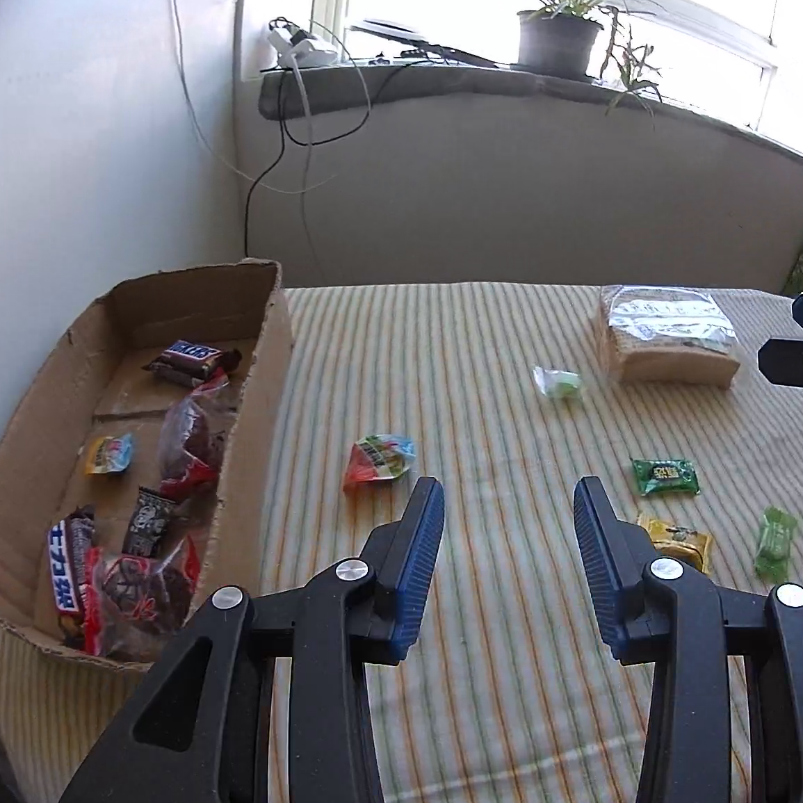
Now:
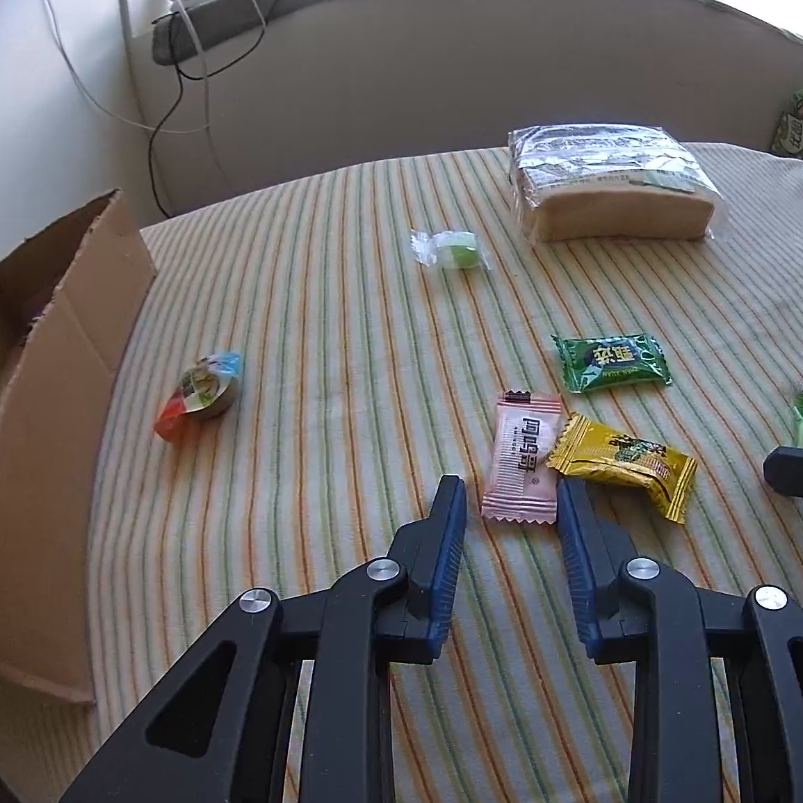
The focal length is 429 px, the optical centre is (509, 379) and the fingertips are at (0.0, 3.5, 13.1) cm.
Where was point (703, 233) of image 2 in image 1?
[729, 383]
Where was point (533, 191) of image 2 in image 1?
[620, 348]
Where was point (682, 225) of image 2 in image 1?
[715, 375]
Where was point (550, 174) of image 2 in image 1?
[632, 335]
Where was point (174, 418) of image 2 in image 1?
[364, 481]
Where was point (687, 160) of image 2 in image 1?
[725, 327]
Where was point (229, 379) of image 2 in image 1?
[411, 460]
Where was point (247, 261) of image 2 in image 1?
[391, 355]
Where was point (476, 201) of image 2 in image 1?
[569, 339]
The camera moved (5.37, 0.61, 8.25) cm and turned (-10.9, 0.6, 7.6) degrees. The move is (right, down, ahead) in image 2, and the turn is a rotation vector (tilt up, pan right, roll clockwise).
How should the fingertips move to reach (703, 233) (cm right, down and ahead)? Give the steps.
Match in image 1: (729, 383)
Lens distortion: too large to triangulate
Depth by eye ≈ 22.1 cm
Right of the camera ≈ 11.3 cm
Down from the camera ≈ -8.5 cm
From the fingertips = (right, down, depth) − fingertips = (11.3, -8.5, 22.1) − (0.0, 3.5, 13.1) = (11.3, -12.0, 9.0) cm
If I closed now, would that point be between the fingertips? no
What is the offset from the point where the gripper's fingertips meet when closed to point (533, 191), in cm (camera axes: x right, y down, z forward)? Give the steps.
Match in image 1: (620, 348)
Lens distortion: small
With the camera's turn undone = (620, 348) rotated by (10.9, -0.6, -7.6) degrees = (608, 249)
Disparity in x = 608 − 533 = 75 px
Pixels from centre = 608 − 509 = 99 px
Depth = (focal length × move right − pixels from centre × move ahead) / disparity = (429 × 5.37 − 99 × 8.25) / 75 = (2303.73 − 816.75) / 75 = 1486.98 / 75 = 19.8 cm
Right of the camera ≈ 1.2 cm
Down from the camera ≈ -9.3 cm
From the fingertips = (right, down, depth) − fingertips = (1.2, -9.3, 19.8) − (0.0, 3.5, 13.1) = (1.2, -12.8, 6.7) cm
If I closed now, would that point be between the fingertips? no
